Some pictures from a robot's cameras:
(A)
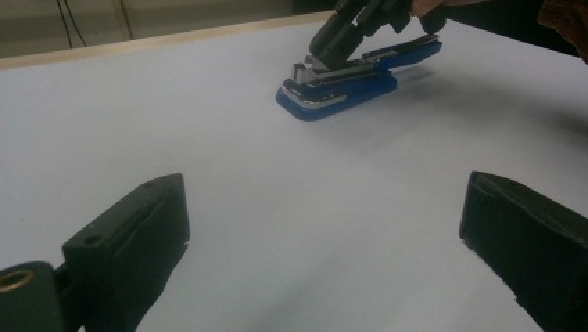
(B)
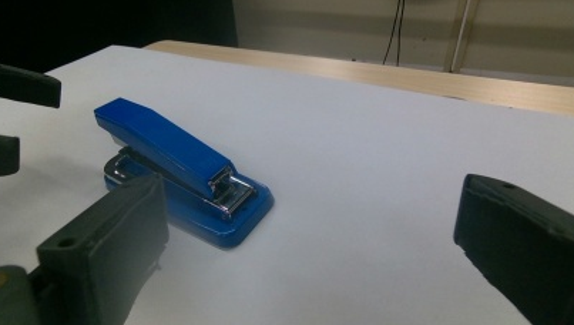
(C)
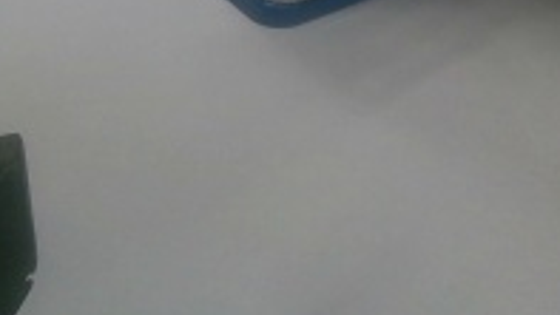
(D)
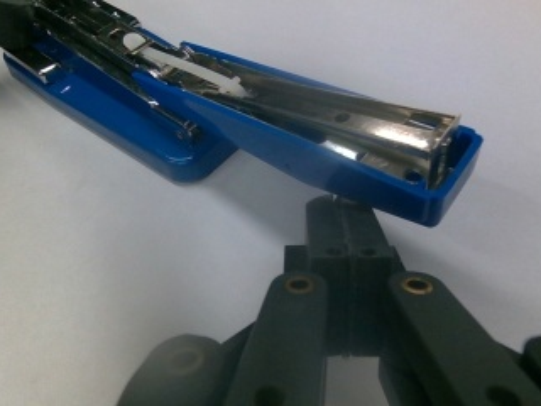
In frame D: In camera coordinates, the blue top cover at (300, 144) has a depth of 84 mm.
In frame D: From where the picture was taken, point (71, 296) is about 122 mm away.
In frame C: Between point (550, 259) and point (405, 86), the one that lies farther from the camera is point (405, 86).
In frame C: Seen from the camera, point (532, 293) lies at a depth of 190 mm.
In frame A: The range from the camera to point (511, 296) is 164 mm.
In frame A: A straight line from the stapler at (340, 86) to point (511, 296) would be 212 mm long.
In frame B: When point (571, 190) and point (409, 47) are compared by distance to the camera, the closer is point (571, 190).
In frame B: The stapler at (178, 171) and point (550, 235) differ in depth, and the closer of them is point (550, 235).
